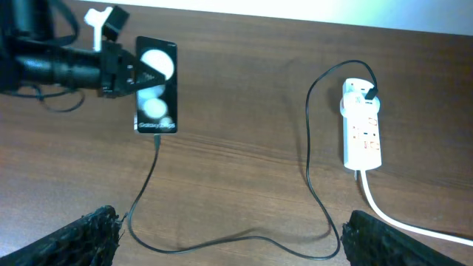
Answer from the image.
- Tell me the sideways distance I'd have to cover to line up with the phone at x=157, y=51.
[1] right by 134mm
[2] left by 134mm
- [2]
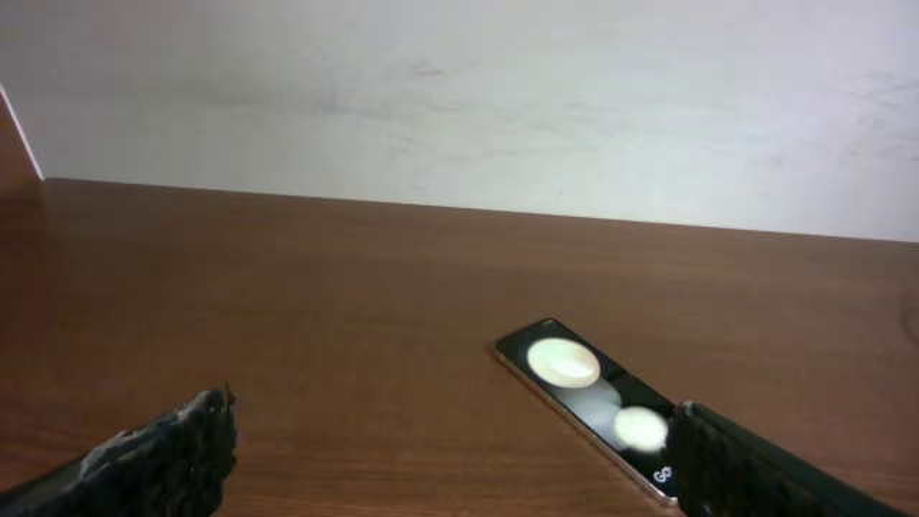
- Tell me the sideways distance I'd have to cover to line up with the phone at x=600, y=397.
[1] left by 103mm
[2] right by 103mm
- [2]
